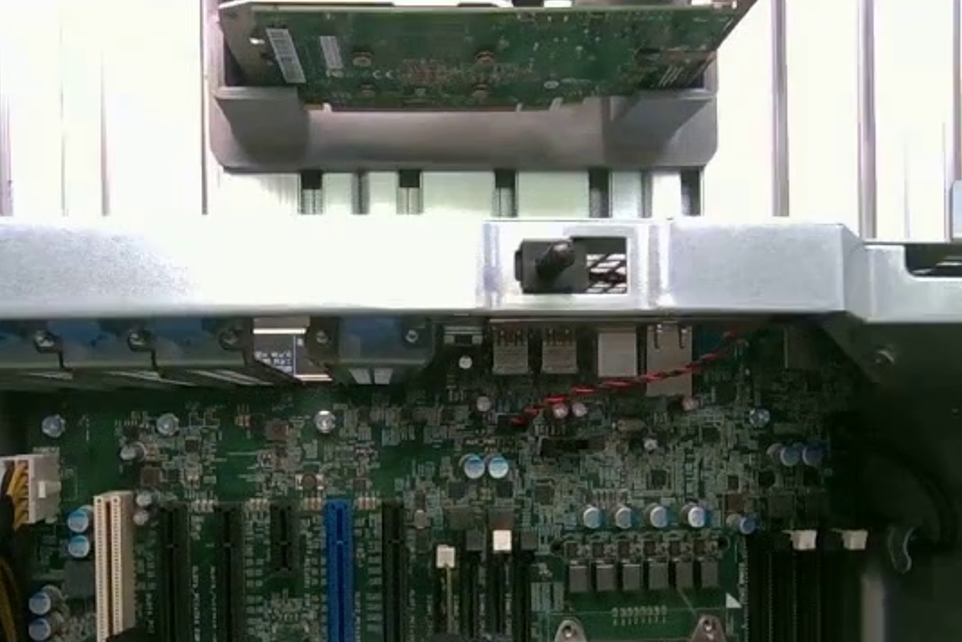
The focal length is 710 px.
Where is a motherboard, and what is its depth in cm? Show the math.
Location: (294, 538)
Edges: (30, 598), (827, 512)
Size in pixels = sqrt((827 - 30)^2 + (598 - 512)^2) = 802 px
Real size ≈ 30.3 cm
Depth = focal length * real size / size in pixels = 710 * 30.3 / 802 = 26.8 cm
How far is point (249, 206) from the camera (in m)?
0.285
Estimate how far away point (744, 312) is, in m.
0.127
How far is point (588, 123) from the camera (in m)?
0.289
